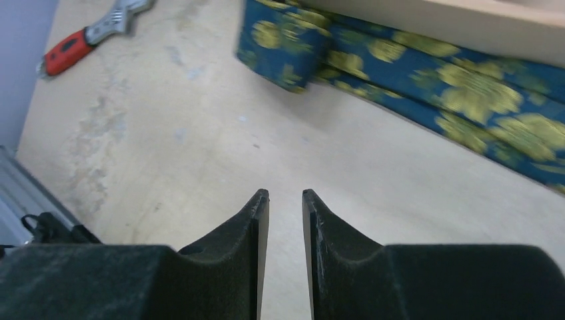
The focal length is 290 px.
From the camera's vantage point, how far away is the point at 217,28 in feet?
1.007

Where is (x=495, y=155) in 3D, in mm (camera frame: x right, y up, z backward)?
(137, 7, -190)

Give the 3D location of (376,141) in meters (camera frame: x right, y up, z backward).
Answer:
(0.070, 0.019, -0.231)

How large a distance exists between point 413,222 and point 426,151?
54 mm

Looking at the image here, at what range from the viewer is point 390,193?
0.736 ft

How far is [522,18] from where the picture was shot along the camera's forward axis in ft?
0.496

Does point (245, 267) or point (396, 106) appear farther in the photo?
point (396, 106)

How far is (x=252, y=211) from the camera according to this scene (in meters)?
0.110

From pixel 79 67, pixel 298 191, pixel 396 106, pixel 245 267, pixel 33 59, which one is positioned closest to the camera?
pixel 245 267

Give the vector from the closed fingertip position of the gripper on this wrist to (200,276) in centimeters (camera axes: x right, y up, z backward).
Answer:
(-1.2, -0.3, 10.4)

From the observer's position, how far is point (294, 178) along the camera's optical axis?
260 millimetres

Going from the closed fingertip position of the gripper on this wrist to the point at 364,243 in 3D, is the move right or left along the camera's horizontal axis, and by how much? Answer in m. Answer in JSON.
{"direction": "right", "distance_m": 0.023}

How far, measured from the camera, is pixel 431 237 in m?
0.211

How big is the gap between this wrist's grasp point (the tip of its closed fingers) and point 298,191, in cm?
11.0

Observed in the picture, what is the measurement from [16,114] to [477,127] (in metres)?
0.669

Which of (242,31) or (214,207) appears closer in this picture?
(242,31)

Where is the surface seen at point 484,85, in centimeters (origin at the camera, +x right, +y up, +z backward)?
(12.8, 5.2, -18.7)

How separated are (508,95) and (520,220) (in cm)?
8.2

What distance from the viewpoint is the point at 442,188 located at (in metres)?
0.209

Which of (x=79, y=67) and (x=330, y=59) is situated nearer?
(x=330, y=59)

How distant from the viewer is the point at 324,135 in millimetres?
250

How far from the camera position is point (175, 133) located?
1.073 ft

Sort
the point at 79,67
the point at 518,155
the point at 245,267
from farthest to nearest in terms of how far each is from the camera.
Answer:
the point at 79,67, the point at 518,155, the point at 245,267

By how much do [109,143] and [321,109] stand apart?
29.4cm

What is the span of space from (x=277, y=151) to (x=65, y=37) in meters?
0.411

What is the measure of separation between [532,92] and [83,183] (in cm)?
49.5

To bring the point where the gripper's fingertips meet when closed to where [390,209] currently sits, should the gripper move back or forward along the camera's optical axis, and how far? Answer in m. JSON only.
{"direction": "forward", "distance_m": 0.074}
